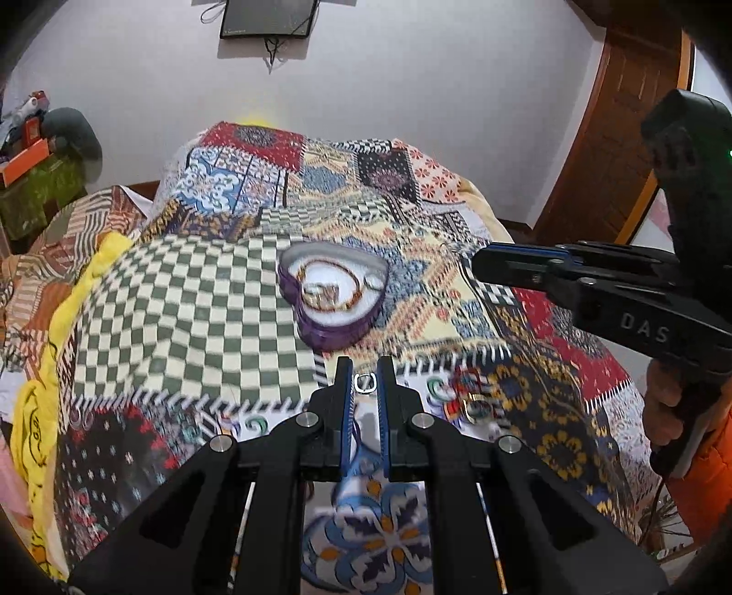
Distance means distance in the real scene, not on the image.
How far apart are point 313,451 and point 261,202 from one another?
45.4 cm

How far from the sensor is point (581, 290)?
3.16 inches

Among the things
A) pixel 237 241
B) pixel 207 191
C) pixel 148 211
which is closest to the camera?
pixel 237 241

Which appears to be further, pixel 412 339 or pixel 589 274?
pixel 412 339

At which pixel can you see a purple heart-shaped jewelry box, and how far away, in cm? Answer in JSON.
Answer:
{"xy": [336, 295], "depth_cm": 23.8}

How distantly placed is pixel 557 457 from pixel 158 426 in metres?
0.26

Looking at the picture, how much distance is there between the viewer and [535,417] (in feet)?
0.56

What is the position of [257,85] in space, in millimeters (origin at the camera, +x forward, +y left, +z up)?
(964, 507, 971)

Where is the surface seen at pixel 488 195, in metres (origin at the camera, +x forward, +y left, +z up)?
(1.792, -0.875, 0.711)

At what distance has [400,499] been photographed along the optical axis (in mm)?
118

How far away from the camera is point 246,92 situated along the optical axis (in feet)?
3.19

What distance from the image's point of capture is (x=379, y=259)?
265mm

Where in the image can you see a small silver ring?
(365, 382)

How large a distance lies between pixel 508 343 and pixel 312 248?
8.17 inches

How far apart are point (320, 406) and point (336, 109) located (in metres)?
1.45

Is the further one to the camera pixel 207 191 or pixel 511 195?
pixel 511 195

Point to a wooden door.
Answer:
[622,137]

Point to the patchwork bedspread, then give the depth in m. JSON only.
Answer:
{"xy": [192, 311], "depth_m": 0.208}

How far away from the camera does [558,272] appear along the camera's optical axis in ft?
0.33

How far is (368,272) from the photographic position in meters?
0.26

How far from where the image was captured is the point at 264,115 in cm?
108.7

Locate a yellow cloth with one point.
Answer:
(41,403)
